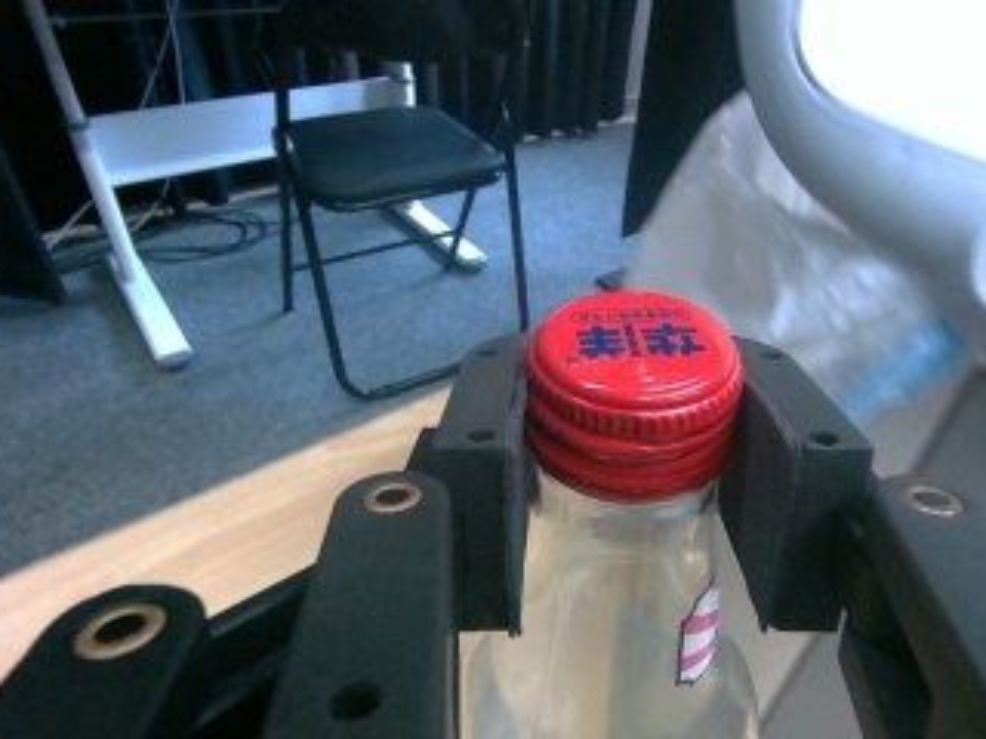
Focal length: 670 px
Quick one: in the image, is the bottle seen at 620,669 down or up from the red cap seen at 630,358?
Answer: Down
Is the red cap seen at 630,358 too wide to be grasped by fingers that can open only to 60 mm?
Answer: No
